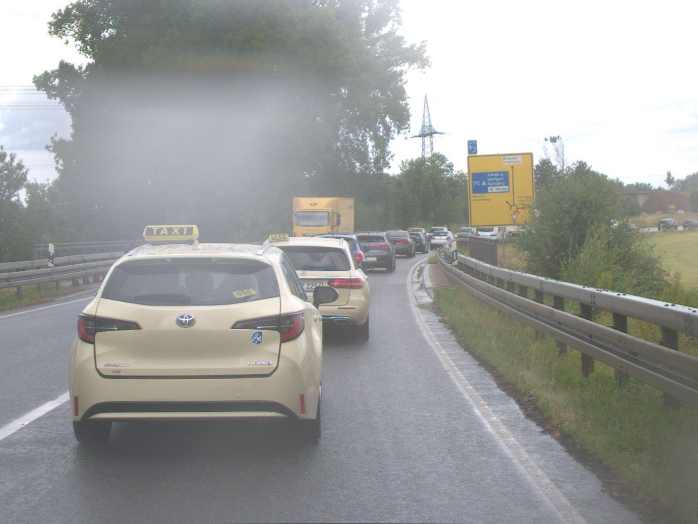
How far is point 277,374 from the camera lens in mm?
9728

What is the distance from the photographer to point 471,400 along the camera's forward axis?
1382cm

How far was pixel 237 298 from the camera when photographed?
987cm

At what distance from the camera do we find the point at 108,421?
9.73 m

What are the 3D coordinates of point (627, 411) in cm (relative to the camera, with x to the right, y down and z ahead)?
(216, 115, 1161)

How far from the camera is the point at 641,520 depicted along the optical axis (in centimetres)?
798

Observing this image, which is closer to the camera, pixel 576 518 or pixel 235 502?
pixel 576 518

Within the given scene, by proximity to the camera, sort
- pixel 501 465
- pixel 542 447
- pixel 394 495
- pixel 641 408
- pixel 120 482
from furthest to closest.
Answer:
1. pixel 641 408
2. pixel 542 447
3. pixel 501 465
4. pixel 120 482
5. pixel 394 495

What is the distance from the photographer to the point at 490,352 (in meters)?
18.0

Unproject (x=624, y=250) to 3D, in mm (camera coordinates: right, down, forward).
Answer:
(5587, -232, 30421)

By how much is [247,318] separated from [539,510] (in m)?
2.41

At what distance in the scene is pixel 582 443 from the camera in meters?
10.6

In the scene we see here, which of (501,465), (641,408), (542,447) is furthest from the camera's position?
(641,408)

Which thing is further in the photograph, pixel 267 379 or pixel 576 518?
pixel 267 379

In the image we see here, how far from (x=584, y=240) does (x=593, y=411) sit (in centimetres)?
2047

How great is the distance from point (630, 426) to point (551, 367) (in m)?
5.05

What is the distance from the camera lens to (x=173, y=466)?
984 cm

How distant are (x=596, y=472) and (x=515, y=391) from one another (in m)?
4.88

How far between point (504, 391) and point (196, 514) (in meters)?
6.91

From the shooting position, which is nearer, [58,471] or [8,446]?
[58,471]

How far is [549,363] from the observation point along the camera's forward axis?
16.7 m

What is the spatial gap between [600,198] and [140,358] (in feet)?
79.8

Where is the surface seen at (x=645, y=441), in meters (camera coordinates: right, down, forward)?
(1.97, 1.18, 9.95)
